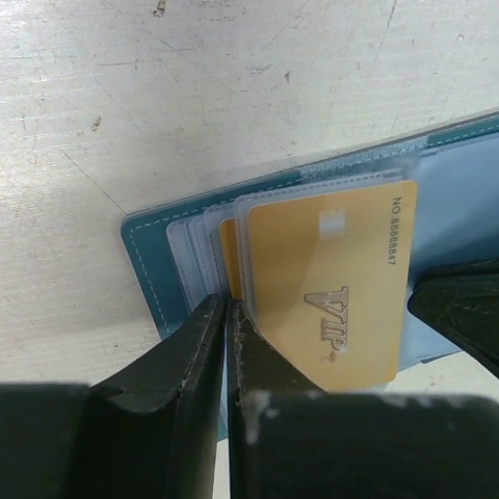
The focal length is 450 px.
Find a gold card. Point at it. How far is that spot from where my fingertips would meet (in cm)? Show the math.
Where the fingertips would meet: at (224, 306), depth ≈ 14.9 cm
Gold card: at (329, 239), depth ≈ 14.2 cm
Forward = object depth − fingertip depth = 14.2 − 14.9 = -0.7 cm
Right of the fingertips ≈ 3.3 cm
Down from the fingertips ≈ -2.2 cm
Total distance = √(forward² + right² + down²) = √((-0.7)² + 3.3² + (-2.2)²) = 4.0 cm
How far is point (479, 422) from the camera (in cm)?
3.1
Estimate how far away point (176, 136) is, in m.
0.13
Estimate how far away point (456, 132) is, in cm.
14.6
